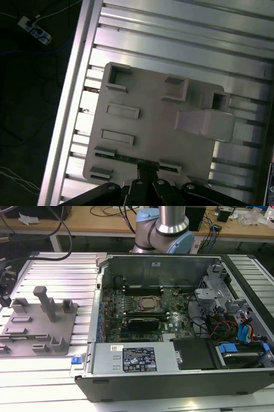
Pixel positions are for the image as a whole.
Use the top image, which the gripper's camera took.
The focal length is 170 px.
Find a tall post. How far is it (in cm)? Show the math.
Location: (205, 124)
Edge pixels: (202, 136), (208, 109)
Size in pixels = √((208 - 202)² + (136 - 109)²) = 28 px
Actual size ≈ 2.6 cm
Depth = focal length × actual size / size in pixels = 170 × 2.6 / 28 = 15.8 cm
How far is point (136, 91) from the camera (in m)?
0.299
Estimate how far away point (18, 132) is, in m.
1.117
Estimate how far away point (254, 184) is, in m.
0.295
